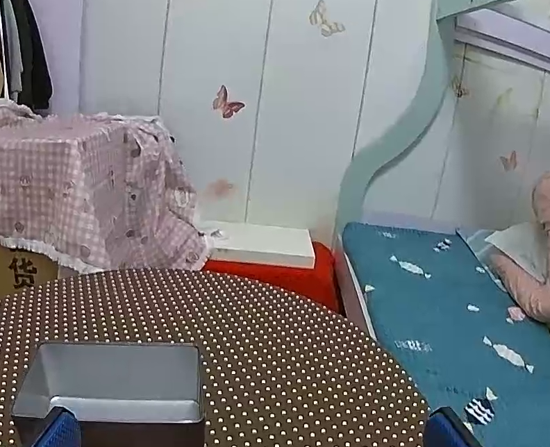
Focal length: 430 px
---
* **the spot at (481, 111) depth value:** 1.62 metres.
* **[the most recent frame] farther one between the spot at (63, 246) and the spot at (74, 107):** The spot at (74, 107).
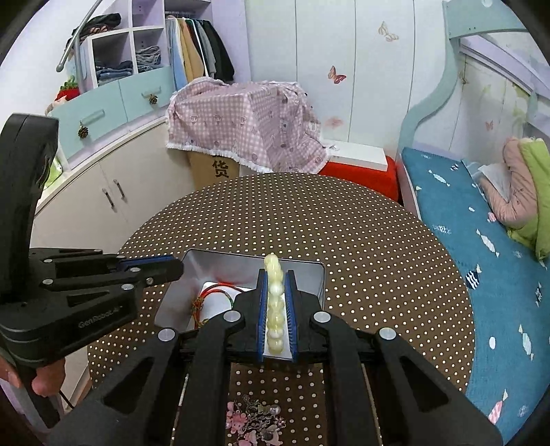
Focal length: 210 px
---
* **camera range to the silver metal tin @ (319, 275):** 0.19 metres.
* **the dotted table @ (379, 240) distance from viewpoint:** 0.29 metres.
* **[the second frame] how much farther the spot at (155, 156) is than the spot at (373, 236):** 0.60 metres.
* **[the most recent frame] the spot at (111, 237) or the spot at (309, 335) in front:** The spot at (309, 335).
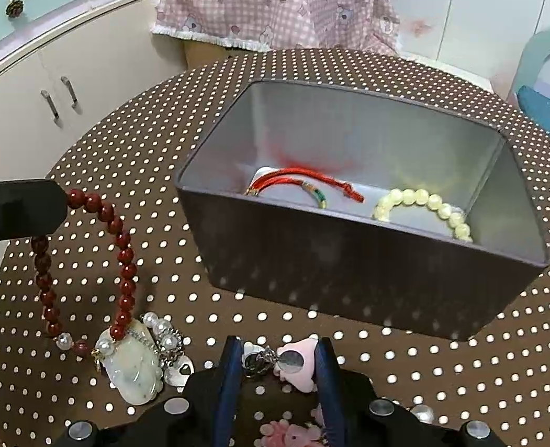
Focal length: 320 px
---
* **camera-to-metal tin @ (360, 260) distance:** 0.11 metres.
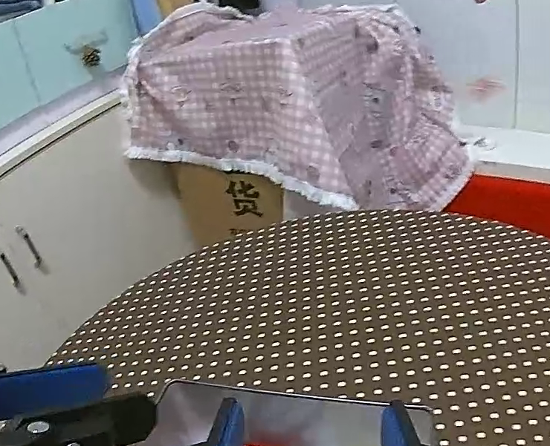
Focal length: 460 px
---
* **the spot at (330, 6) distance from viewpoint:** 1.30 metres.
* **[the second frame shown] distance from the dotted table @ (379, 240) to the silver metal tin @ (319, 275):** 0.15 metres.
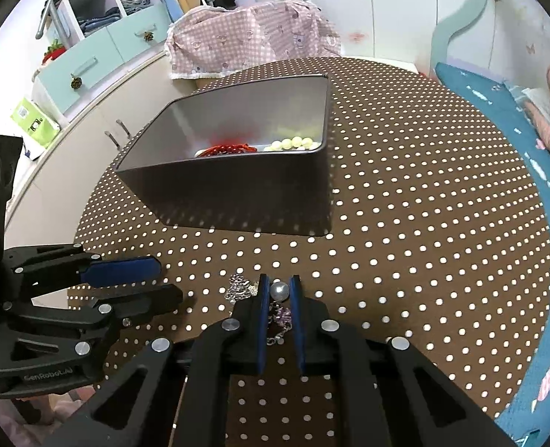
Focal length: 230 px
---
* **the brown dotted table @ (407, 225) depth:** 0.13 metres.
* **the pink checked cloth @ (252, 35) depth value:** 0.64 metres.
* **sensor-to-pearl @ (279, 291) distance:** 0.13 metres.
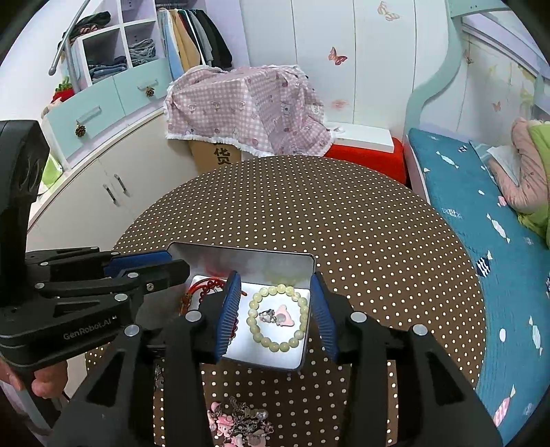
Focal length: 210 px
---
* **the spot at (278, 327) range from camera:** 0.19 metres.
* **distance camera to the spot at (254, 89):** 0.76 metres.
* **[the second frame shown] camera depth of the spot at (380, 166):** 1.13 metres.
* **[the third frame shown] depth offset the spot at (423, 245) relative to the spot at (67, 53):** -0.55 metres.
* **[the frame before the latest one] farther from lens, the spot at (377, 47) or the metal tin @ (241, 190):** The spot at (377, 47).
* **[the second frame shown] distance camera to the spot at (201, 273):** 0.24 metres.
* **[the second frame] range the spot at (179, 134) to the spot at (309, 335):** 1.13 metres.
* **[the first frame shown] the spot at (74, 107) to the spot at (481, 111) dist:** 1.65 metres.
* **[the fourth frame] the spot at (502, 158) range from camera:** 1.21 metres.
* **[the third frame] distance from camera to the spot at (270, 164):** 0.21 metres.
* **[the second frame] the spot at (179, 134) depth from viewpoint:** 0.95 metres.
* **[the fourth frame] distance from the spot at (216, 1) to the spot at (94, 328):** 1.23 metres.
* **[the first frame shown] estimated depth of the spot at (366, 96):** 1.63 metres.
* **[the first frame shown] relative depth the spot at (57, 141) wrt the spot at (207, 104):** -0.68 metres.
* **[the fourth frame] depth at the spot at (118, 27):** 1.12 metres.
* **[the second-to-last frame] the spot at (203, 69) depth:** 0.85 metres.
